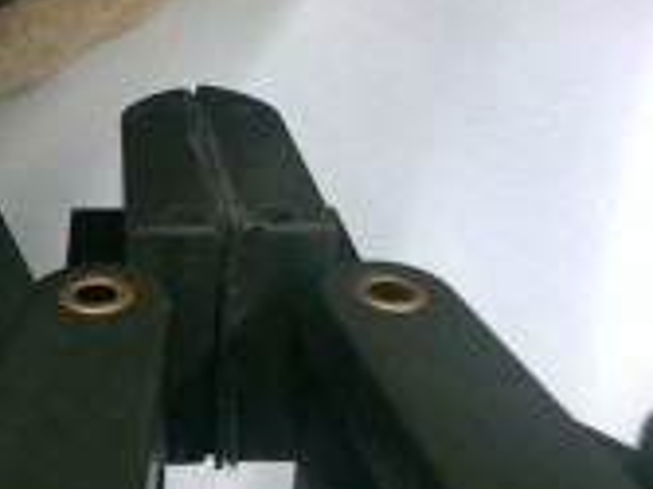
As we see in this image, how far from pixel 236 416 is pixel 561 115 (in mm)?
135

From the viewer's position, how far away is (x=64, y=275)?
7.9cm

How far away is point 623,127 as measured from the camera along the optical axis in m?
0.207

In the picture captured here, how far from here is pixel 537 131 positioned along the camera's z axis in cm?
19.8

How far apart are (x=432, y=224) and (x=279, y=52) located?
4.8cm

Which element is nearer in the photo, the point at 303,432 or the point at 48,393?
the point at 48,393

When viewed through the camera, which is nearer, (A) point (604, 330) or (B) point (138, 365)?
(B) point (138, 365)

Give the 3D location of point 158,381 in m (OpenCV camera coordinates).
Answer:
(-0.014, 0.011, 0.068)

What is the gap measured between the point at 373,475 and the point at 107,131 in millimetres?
108

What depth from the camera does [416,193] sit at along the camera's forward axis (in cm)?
17.9

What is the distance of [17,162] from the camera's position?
150mm

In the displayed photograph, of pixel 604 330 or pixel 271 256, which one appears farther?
pixel 604 330

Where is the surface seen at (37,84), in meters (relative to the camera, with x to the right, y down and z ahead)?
(-0.057, -0.032, 0.159)

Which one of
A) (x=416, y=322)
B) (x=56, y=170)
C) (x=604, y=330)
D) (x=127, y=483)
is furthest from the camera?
(x=604, y=330)

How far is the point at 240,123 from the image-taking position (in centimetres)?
11.0

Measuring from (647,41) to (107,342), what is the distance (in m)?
0.188

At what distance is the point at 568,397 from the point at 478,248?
1.24 inches

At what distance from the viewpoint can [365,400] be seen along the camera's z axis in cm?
7.2

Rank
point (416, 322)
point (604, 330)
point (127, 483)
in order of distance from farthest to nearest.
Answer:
1. point (604, 330)
2. point (416, 322)
3. point (127, 483)

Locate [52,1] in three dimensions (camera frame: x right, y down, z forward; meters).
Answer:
(-0.055, -0.049, 0.162)

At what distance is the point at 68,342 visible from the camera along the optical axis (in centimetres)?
7.0

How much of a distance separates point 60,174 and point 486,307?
0.085 meters

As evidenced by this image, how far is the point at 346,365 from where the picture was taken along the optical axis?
7.4 centimetres
